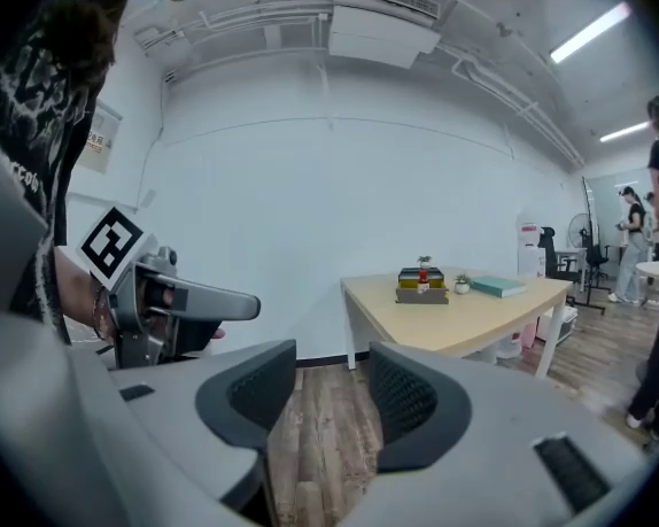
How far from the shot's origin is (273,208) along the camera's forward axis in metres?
1.304

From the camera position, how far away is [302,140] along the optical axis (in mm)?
1288

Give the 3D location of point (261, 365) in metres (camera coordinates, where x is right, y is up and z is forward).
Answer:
(-0.029, -0.044, 0.066)

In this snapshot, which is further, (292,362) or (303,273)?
(303,273)

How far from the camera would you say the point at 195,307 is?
13.3cm

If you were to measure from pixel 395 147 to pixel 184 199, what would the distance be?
1.984 metres

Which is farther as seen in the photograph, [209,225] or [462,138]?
[462,138]

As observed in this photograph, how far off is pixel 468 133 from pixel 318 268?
235.7 cm

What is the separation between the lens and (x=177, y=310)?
0.414ft

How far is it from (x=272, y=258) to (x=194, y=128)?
62.62 inches

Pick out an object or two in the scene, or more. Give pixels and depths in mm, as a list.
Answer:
- bottle (425, 276): 646 mm

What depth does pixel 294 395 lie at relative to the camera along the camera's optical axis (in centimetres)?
104.0

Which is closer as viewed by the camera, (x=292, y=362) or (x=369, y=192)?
(x=292, y=362)

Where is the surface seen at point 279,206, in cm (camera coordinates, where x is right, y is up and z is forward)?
(-39.8, 45.5, 130.7)

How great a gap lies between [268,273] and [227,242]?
1.391 feet

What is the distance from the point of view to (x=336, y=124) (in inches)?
51.24

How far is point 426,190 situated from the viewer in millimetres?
1401

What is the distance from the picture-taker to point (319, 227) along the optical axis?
1343 millimetres
